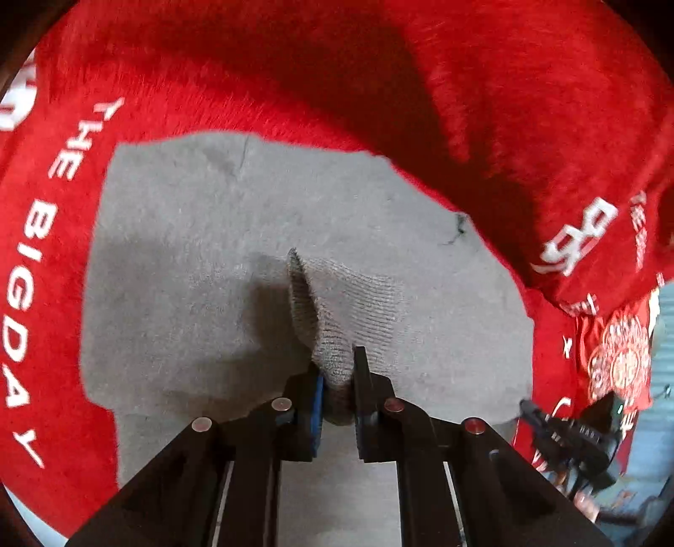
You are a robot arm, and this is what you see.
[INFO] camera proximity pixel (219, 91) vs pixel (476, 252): pixel (219, 91)
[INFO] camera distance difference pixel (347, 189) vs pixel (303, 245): 2.5 centimeters
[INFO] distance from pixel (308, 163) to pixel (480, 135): 13.8 centimeters
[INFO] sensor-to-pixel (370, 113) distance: 17.4 centimeters
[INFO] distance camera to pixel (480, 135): 15.9 centimeters
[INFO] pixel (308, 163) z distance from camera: 17.3 centimeters
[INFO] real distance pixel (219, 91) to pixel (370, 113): 12.6 centimeters
